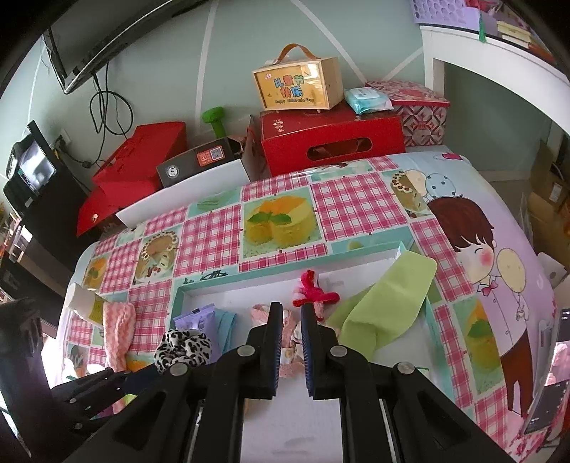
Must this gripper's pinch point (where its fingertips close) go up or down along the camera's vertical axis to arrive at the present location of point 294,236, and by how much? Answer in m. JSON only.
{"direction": "up", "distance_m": 0.057}

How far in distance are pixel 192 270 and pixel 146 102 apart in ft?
2.03

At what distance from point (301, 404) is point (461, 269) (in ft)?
0.78

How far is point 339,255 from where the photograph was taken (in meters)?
0.24

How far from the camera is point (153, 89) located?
1.444 feet

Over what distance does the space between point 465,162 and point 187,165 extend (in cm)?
57.2

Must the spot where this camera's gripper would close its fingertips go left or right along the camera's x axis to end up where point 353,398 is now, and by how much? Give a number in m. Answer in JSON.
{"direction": "right", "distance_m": 0.018}

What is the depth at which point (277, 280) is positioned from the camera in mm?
258

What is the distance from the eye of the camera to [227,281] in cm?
25.8

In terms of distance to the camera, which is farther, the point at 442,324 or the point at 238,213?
the point at 238,213

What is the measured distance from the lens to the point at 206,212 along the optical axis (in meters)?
0.38

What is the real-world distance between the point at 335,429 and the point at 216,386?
16.8 centimetres

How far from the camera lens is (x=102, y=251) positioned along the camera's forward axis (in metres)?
0.42

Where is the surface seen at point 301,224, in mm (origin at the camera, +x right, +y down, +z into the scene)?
(17, -37, 306)

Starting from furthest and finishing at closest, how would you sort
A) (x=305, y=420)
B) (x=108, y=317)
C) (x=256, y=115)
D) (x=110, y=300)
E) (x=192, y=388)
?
1. (x=256, y=115)
2. (x=110, y=300)
3. (x=108, y=317)
4. (x=305, y=420)
5. (x=192, y=388)

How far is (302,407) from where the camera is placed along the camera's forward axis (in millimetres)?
171

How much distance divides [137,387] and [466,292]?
0.34m

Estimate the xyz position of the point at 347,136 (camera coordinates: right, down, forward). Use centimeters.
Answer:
(12.4, -24.4, 40.9)

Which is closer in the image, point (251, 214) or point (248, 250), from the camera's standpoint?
point (248, 250)

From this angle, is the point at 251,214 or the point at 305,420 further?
the point at 251,214

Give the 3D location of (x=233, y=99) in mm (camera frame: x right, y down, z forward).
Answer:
(-169, -459, 530)

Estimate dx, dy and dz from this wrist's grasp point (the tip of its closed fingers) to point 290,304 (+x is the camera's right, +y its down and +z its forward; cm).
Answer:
(0.1, 2.3, 11.1)

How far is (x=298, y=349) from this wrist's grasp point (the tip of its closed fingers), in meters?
0.07

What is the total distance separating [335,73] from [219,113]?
0.34 meters

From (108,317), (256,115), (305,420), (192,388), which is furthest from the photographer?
(256,115)

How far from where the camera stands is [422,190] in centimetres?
28.9

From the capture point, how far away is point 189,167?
0.41m
